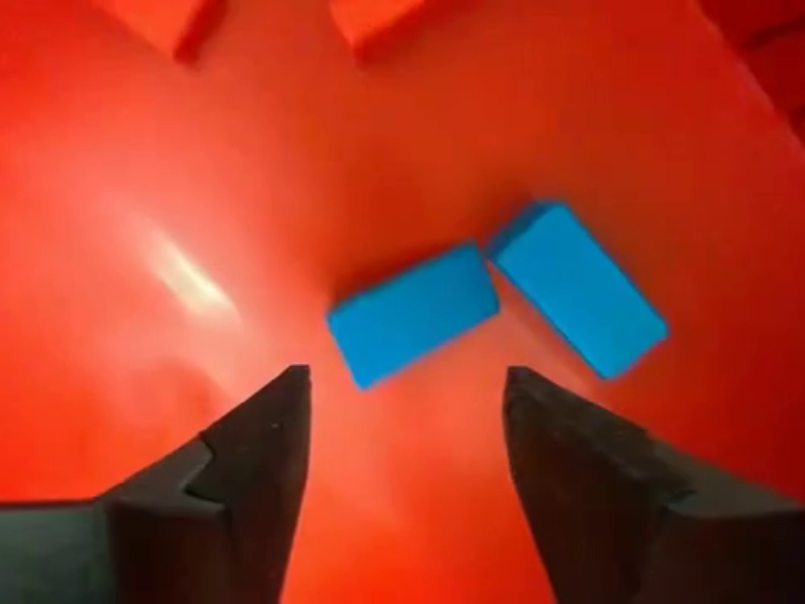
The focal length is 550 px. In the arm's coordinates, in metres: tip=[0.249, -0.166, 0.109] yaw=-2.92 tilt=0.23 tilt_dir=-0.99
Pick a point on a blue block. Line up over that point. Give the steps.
Blue block: pixel (391, 324)
Spot straight below the gripper: (416, 312)
Offset right in the picture ≈ -0.009 m
Offset up in the picture ≈ -0.004 m
Picture right, in the arm's axes = (cos(yaw), sin(yaw)) = (cos(-2.92), sin(-2.92)) = (-0.976, -0.220)
Picture up, in the arm's axes = (-sin(yaw), cos(yaw)) = (0.220, -0.976)
Move = offset right · picture right + offset up · picture up = -0.009 · (-0.976, -0.220) + (-0.004) · (0.220, -0.976) = (0.008, 0.006) m
Target = tip + move = (0.249, -0.166) + (0.008, 0.006) = (0.257, -0.160) m
Length of the move = √(0.008² + 0.006²) = 0.010 m
Lined up before moving (within 0.02 m)? 0.010 < 0.02, so yes
